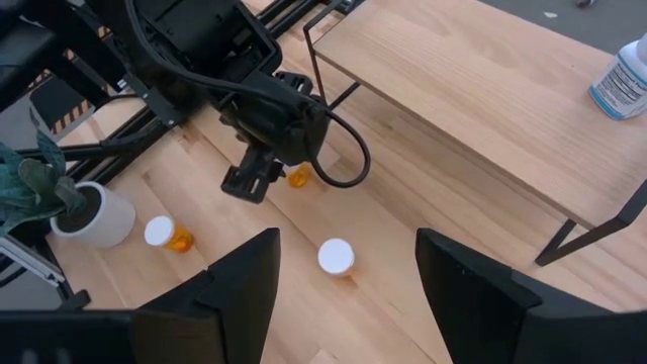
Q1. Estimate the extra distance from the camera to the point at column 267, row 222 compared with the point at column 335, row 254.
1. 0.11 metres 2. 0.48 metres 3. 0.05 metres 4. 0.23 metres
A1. 1. 0.11 metres

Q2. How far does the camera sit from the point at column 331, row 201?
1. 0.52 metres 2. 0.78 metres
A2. 1. 0.52 metres

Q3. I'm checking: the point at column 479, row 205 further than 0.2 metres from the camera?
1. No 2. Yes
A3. 2. Yes

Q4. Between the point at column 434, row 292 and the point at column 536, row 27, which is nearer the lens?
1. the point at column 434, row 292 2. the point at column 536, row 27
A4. 1. the point at column 434, row 292

